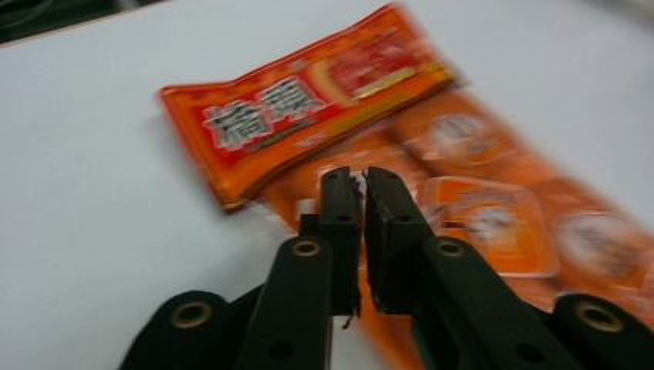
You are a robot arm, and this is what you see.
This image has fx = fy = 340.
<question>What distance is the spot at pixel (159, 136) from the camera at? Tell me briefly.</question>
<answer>Around 20.1 centimetres.</answer>
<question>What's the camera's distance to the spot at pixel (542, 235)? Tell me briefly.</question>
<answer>Estimated at 14.6 centimetres.</answer>
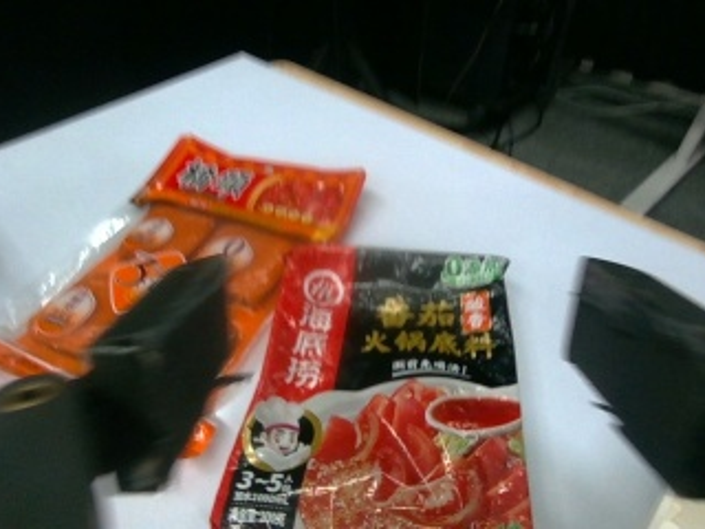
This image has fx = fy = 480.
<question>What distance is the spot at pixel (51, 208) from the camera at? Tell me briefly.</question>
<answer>Around 40.6 centimetres.</answer>
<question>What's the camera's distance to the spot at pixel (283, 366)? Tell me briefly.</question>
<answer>Estimated at 26.6 centimetres.</answer>
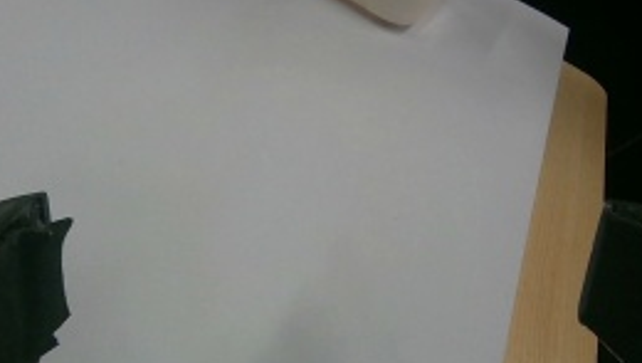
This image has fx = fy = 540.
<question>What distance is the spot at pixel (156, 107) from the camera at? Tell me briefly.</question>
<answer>Around 22.1 centimetres.</answer>
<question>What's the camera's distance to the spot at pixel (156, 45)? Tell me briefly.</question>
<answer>Estimated at 25.1 centimetres.</answer>
